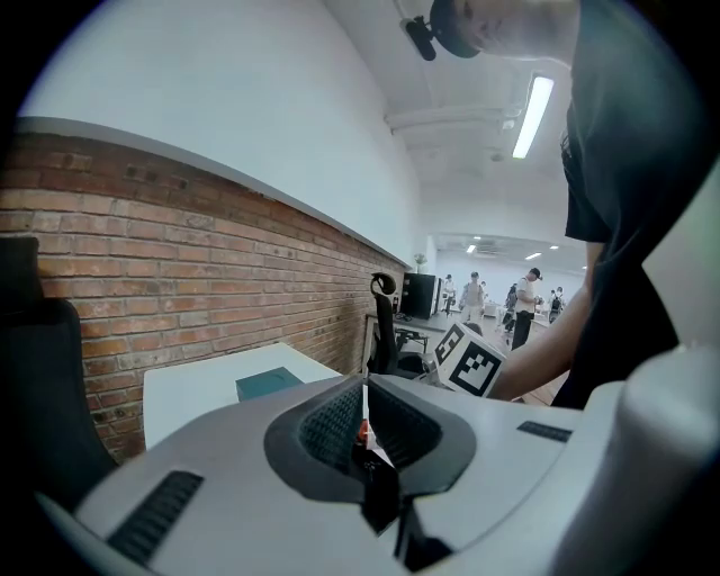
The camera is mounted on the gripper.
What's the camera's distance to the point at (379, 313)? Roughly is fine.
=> 48 in
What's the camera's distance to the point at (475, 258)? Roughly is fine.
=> 154 in
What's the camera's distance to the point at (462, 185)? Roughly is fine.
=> 101 in
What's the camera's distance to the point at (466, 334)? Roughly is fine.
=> 7 in
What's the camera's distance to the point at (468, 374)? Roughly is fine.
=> 7 in
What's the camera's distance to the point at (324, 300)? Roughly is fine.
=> 46 in
